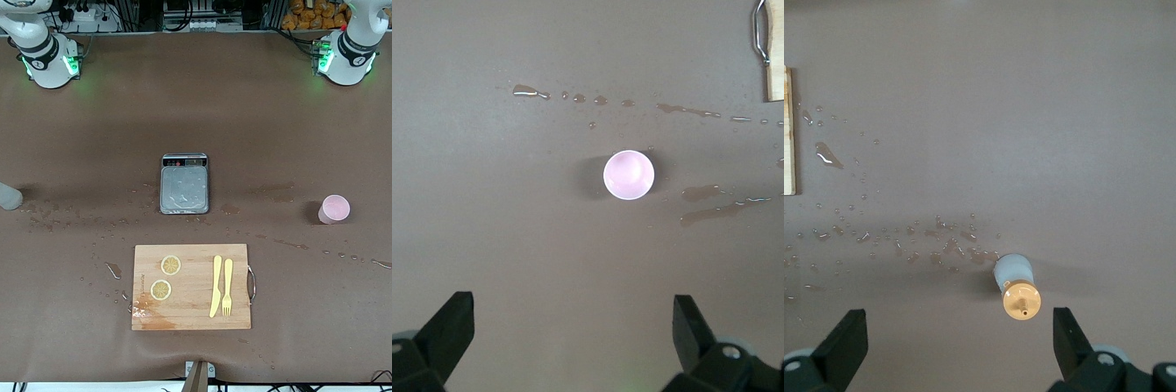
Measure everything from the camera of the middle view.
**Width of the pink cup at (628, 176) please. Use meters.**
0.085 meters

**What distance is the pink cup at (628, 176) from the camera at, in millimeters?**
589 millimeters

